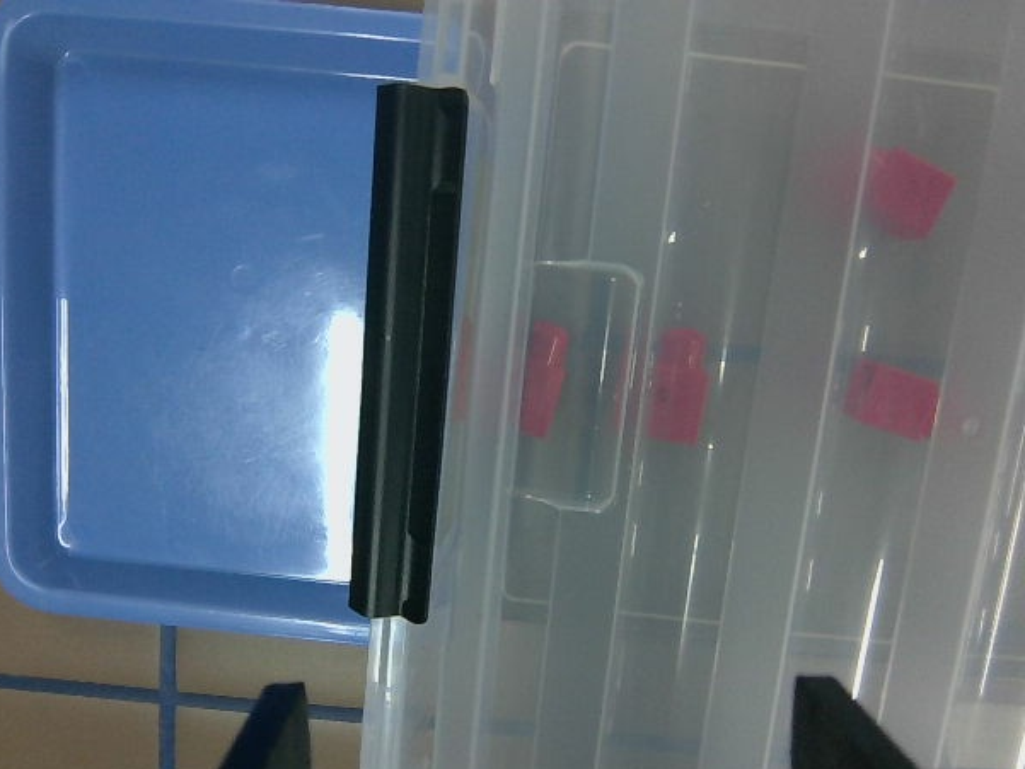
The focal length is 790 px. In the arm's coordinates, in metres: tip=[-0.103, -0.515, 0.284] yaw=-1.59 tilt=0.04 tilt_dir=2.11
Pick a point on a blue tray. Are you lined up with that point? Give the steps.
Blue tray: at (178, 145)
Going straight down, the gripper lands at: (527, 448)
Offset right in the picture: about -0.183 m
Offset up in the picture: about 0.167 m
Picture right, in the arm's axes = (cos(yaw), sin(yaw)) = (cos(-1.59), sin(-1.59)) = (-0.019, -1.000)
Picture up, in the arm's axes = (-sin(yaw), cos(yaw)) = (1.000, -0.019)
Move = offset right * picture right + offset up * picture up = -0.183 * (-0.019, -1.000) + 0.167 * (1.000, -0.019) = (0.170, 0.180) m
New position = tip + move = (-0.103, -0.515) + (0.170, 0.180) = (0.067, -0.335) m
Length of the move = sqrt(0.170^2 + 0.180^2) = 0.248 m
Lined up (within 0.02 m)? 0.248 >= 0.02, so no
